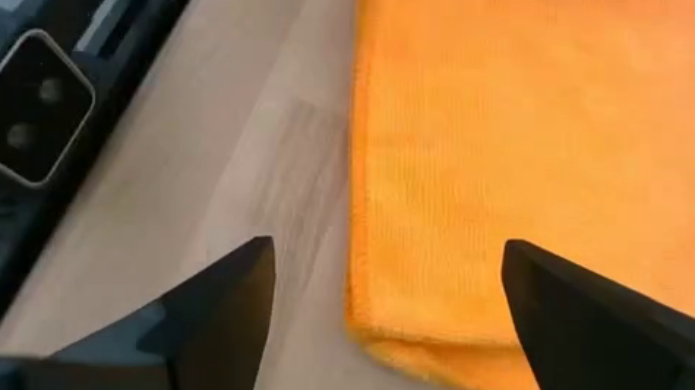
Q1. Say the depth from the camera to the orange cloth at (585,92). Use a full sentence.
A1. The camera sees the orange cloth at a depth of 21.3cm.

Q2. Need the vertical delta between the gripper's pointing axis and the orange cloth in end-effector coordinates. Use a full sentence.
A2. From the hand camera's perspective, the orange cloth is offset from the gripper centerline by 2.1cm up.

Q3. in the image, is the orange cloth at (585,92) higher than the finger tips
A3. Yes.

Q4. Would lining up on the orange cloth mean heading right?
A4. Yes.

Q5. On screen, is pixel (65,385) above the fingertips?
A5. No.

